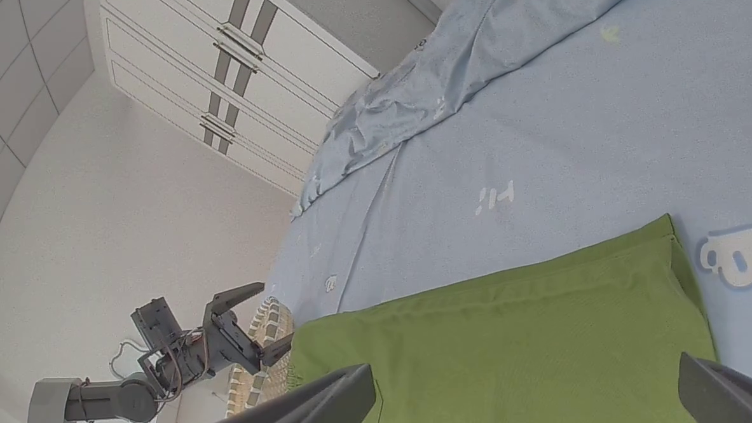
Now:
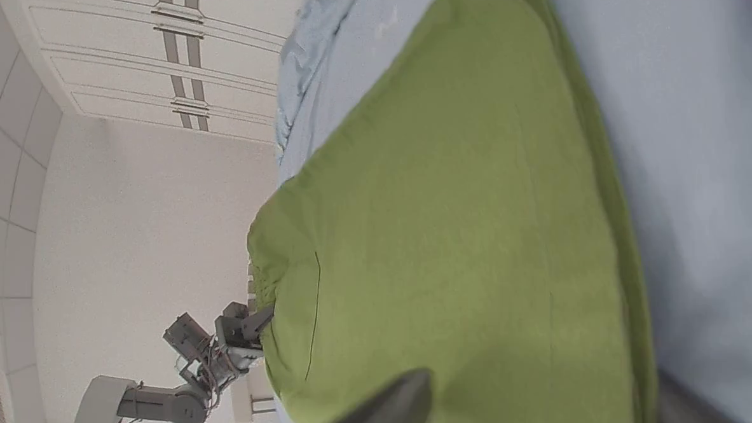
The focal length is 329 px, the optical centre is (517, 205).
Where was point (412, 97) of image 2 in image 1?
[558, 315]
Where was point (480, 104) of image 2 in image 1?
[638, 361]
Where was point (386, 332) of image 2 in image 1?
out of view
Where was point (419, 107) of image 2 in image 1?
[566, 329]
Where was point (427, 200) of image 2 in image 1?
[571, 411]
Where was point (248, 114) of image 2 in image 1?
[273, 157]
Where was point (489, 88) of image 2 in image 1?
[648, 353]
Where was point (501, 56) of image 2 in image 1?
[663, 334]
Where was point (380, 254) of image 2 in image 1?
out of view
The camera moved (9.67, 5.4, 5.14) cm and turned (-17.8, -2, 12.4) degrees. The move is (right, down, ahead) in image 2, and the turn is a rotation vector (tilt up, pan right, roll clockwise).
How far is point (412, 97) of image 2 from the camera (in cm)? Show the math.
In image 1: (558, 315)
Lens distortion: small
Corrected for the turn = (558, 315) rotated by (17.8, 2, -12.4) degrees = (578, 198)
Parallax in x = 578 - 412 = 166 px
Pixels from centre = 578 - 517 = 61 px
Depth = (focal length * move right - pixels from centre * move ahead) / parallax = (329 * 9.67 - 61 * 5.14) / 166 = (3181.43 - 313.54) / 166 = 2867.89 / 166 = 17.3 cm
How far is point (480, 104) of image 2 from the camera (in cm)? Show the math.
In image 1: (638, 361)
Lens distortion: too large to triangulate
Depth ~ 12.4 cm
